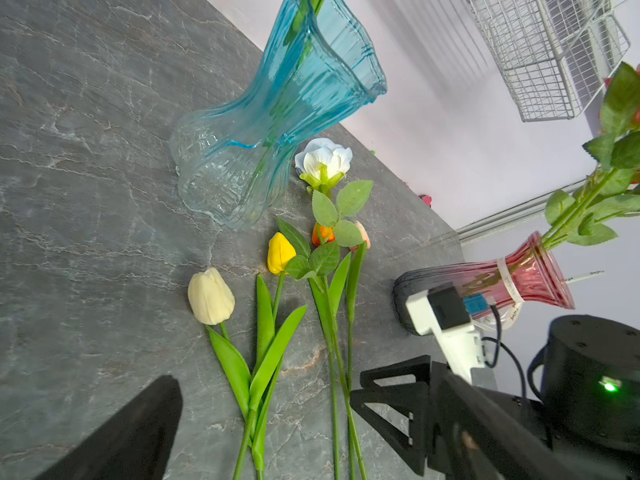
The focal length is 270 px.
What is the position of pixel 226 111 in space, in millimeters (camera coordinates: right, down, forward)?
(-76, -98, 214)

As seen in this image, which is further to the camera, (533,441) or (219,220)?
(219,220)

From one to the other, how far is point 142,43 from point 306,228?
0.279m

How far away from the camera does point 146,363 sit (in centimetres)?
19.9

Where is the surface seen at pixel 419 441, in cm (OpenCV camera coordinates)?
(7.9, 15.1, 22.3)

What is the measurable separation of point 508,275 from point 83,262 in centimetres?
46.8

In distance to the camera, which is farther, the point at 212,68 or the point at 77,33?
the point at 212,68

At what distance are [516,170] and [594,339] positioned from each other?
66.2 cm

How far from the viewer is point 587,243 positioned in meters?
0.378

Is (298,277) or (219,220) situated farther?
(298,277)

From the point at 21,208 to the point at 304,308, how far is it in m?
0.247

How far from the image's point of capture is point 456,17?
17.93 inches

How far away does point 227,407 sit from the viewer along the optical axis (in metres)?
0.231

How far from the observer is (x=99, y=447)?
6.5 centimetres

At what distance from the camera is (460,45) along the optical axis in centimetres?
48.8

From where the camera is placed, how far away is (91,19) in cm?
25.5

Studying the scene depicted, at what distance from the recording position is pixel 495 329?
1.248 ft

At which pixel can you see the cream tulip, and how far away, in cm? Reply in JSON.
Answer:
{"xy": [211, 302], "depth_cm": 21.8}
